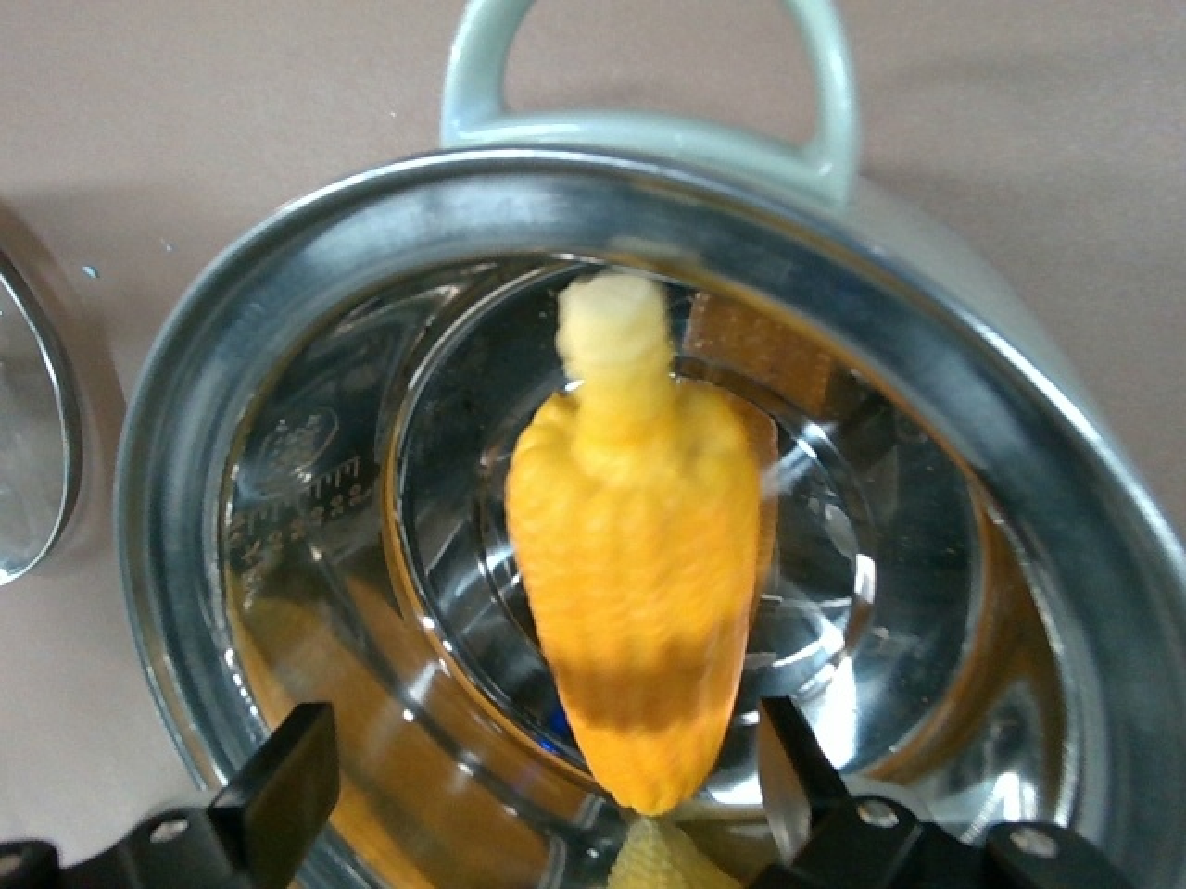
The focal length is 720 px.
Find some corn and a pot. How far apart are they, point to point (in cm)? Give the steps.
Corn: at (632, 482), depth: about 16.3 cm
Pot: at (973, 606), depth: about 22.7 cm
Gap in the image plane: about 12.0 cm
Depth gap = 22.7 - 16.3 = 6.4 cm
Distance = sqrt(gap in the image plane^2 + depth gap^2) = sqrt(12.0^2 + 6.4^2) = 13.6 cm
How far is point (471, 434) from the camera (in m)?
0.240
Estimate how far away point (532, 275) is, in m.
0.196
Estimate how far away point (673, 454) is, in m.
0.163
